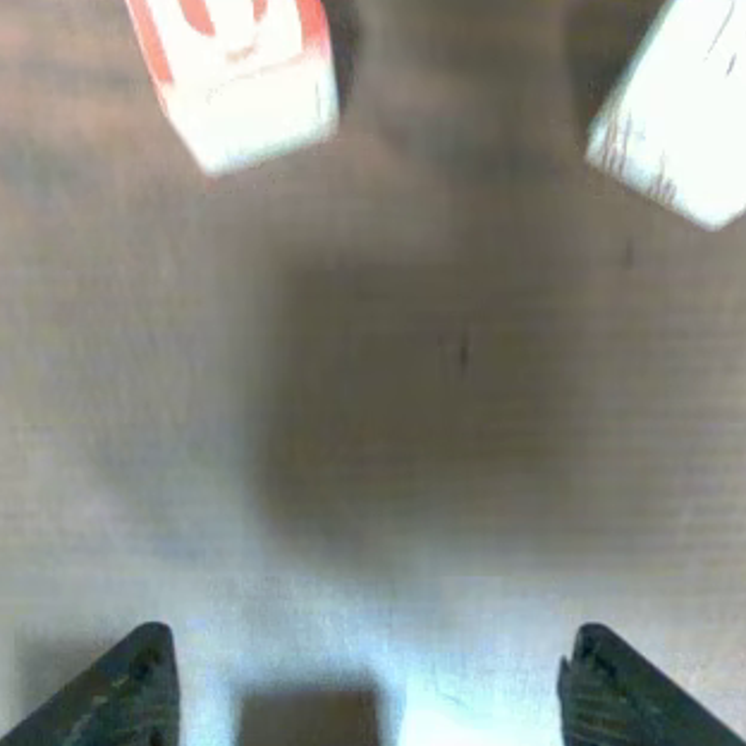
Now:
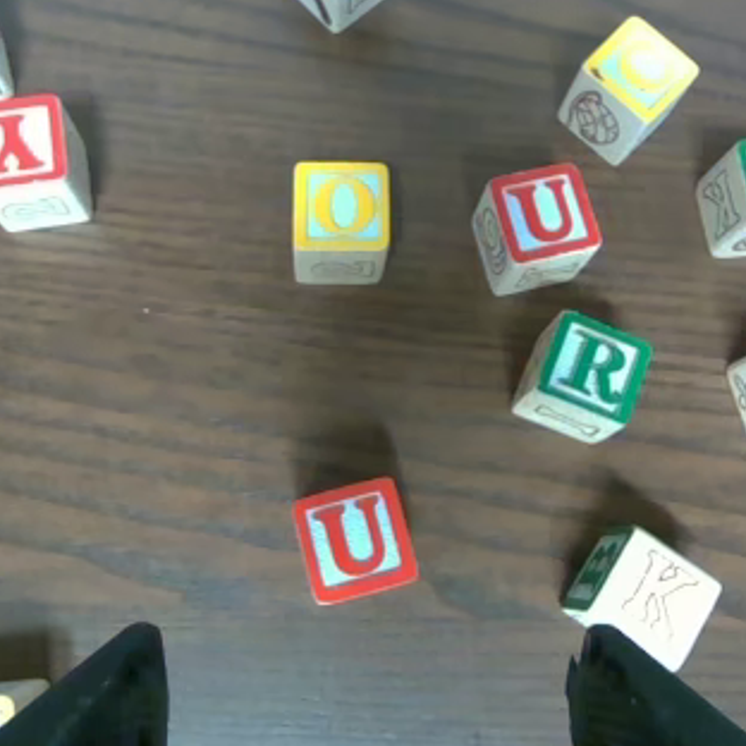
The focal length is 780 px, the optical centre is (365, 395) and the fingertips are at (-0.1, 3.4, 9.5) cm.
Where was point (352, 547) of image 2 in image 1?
[218, 18]
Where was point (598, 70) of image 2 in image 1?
out of view
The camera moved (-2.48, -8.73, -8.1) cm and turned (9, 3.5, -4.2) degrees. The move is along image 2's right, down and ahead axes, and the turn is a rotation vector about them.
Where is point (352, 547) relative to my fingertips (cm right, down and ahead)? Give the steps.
Same point in image 1: (218, 18)
Lens distortion: small
Corrected for the turn = (218, 18) rotated by (-9, -3.5, 4.2) degrees = (201, 145)
Disparity in y = 145 - 547 = -402 px
Pixels from centre = 145 - 395 = -250 px
Depth = (focal length * move down - pixels from centre * move ahead) / disparity = (780 * (-8.73) - (-250) * (-8.1)) / (-402) = (-6809.4 - 2025) / (-402) = -8834.4 / (-402) = 22.0 cm
Right of the camera = (x - centre x) * depth / focal length = (352 - 365) * 22.0 / 780 = -0.4 cm
Down from the camera = (y - centre y) * depth / focal length = (547 - 395) * 22.0 / 780 = 4.3 cm
Offset = (right, down, depth) - fingertips = (-0.4, 4.3, 22.0) - (-0.1, 3.4, 9.5) = (-0.3, 0.9, 12.5) cm
If I closed now, would that point be between the fingertips? no
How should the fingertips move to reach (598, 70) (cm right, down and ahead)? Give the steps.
Same point in image 1: out of view, so can't triangulate
Estimated depth ≈ 25.4 cm
Right of the camera ≈ 7.7 cm
Down from the camera ≈ -10.7 cm
Offset = (right, down, depth) - fingertips = (7.7, -10.7, 25.4) - (-0.1, 3.4, 9.5) = (7.8, -14.1, 15.9) cm
If I closed now, would that point be between the fingertips? no
